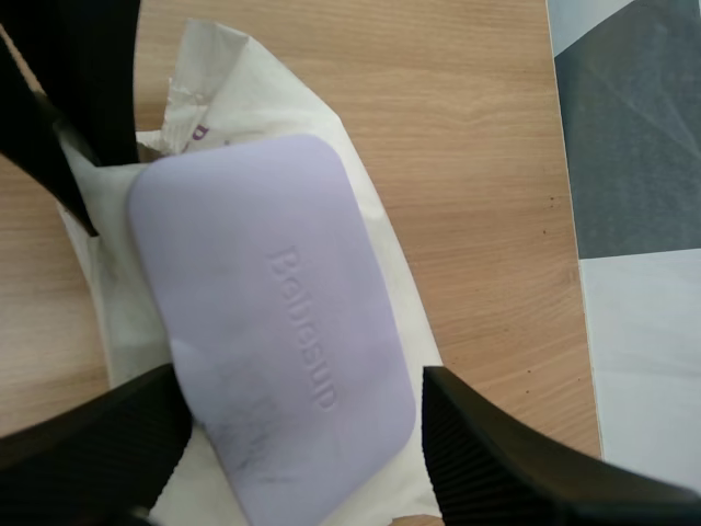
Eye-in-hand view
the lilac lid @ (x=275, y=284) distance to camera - 12.2 centimetres.
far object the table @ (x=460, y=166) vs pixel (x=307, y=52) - The table @ (x=460, y=166).
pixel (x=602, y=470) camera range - 6.3 centimetres.
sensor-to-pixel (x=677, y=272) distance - 26.1 centimetres.
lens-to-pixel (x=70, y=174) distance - 11.0 centimetres.
